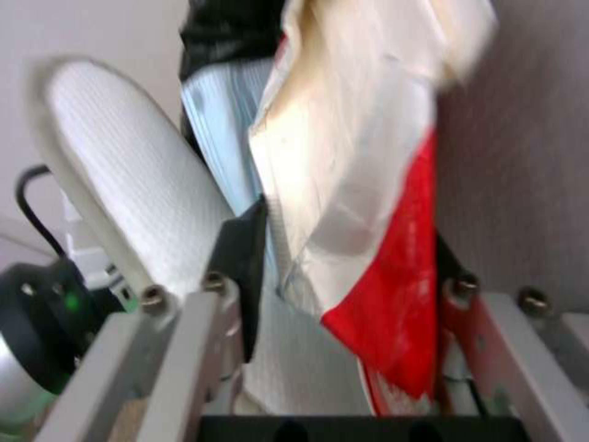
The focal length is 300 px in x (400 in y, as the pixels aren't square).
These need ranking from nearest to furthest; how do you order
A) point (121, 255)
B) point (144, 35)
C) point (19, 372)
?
point (121, 255), point (19, 372), point (144, 35)

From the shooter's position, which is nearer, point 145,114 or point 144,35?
point 145,114

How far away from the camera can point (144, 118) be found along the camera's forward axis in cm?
16.2

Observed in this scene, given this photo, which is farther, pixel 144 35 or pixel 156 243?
pixel 144 35

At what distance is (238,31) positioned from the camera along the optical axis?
15.0 cm

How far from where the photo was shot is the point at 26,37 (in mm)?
578

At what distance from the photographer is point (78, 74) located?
0.154 metres

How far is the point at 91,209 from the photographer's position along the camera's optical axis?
0.132 metres

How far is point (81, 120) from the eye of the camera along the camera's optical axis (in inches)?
5.66

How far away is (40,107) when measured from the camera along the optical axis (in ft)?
0.455

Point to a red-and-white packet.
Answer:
[392,294]

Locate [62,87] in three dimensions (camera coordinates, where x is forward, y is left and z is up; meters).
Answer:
(0.147, 0.116, 0.050)

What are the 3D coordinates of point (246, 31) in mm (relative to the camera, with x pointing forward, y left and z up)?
(150, 24, 72)

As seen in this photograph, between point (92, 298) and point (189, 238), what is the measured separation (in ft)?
0.269

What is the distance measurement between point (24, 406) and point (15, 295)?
0.150 ft

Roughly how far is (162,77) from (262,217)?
2.273ft

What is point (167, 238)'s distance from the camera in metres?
0.137

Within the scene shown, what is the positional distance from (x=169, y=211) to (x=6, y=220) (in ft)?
3.405
